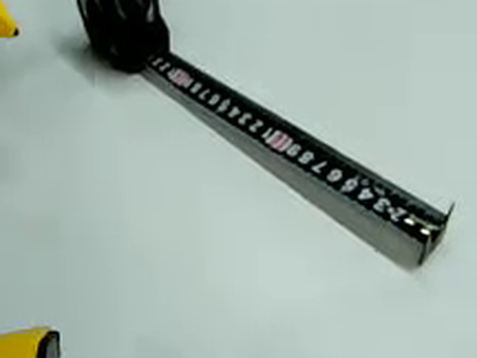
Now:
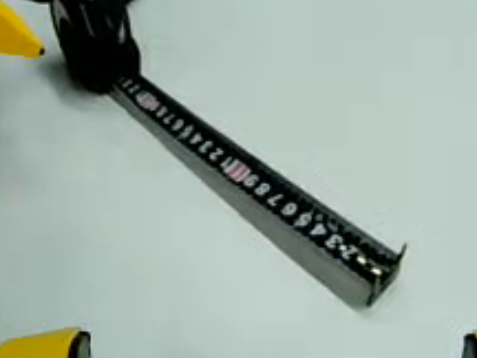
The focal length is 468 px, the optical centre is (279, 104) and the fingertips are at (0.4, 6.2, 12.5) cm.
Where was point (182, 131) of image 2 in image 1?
[219, 105]
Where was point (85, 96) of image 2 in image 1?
[114, 75]
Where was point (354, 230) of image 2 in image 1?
[401, 193]
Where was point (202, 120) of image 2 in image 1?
[239, 93]
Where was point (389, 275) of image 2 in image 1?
[438, 234]
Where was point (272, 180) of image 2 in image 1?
[316, 148]
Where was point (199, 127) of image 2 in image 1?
[237, 100]
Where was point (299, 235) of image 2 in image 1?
[346, 199]
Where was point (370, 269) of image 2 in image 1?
[419, 229]
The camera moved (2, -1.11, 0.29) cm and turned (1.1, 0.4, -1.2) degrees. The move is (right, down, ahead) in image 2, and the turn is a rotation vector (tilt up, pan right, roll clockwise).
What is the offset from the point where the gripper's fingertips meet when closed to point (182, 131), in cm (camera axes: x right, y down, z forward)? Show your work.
Match in image 1: (219, 105)
Lens distortion: small
Without the rotation = (219, 105) rotated by (-1.1, -0.4, 1.2) degrees = (216, 113)
Disparity in x = 216 − 182 = 34 px
Pixels from centre = 216 − 279 = -63 px
Depth = (focal length × move right − pixels from centre × move ahead) / disparity = (468 × 2 − (-63) × 0.29) / 34 = (936 − (-18.27)) / 34 = 954.27 / 34 = 28.1 cm
Right of the camera = (x − centre x) × depth / focal length = (182 − 279) × 28.1 / 468 = -5.8 cm
Down from the camera = (y − centre y) × depth / focal length = (131 − 104) × 28.1 / 468 = 1.6 cm
From the fingertips = (right, down, depth) − fingertips = (-5.8, 1.6, 28.1) − (0.4, 6.2, 12.5) = (-6.2, -4.6, 15.6) cm
Is that point where the fingertips would close? no
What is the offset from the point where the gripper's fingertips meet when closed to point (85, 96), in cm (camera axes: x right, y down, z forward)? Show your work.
Match in image 1: (114, 75)
Lens distortion: too large to triangulate
Estimated depth ≈ 32.9 cm
Right of the camera ≈ -14.5 cm
Down from the camera ≈ -0.6 cm
From the fingertips = (right, down, depth) − fingertips = (-14.5, -0.6, 32.9) − (0.4, 6.2, 12.5) = (-14.9, -6.8, 20.4) cm
Is that point where the fingertips would close? no
